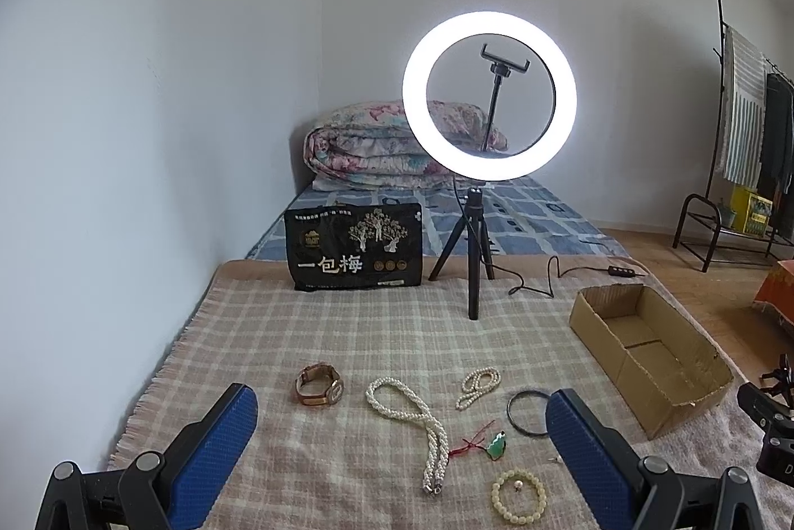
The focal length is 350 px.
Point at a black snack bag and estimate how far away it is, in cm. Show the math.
Pixel: (344, 245)
Endpoints: (286, 249), (422, 243)
Span in the image = √((422 - 286)² + (249 - 243)²) = 136 px
Actual span ≈ 23.6 cm
Depth = focal length × actual span / span in the image = 350 × 23.6 / 136 = 60.7 cm
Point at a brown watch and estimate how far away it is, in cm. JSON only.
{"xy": [332, 395], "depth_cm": 39.5}
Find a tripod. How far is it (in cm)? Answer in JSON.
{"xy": [473, 222], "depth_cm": 54.1}
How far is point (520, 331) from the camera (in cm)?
51.1
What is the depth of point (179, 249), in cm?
51.0
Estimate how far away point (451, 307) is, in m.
0.575
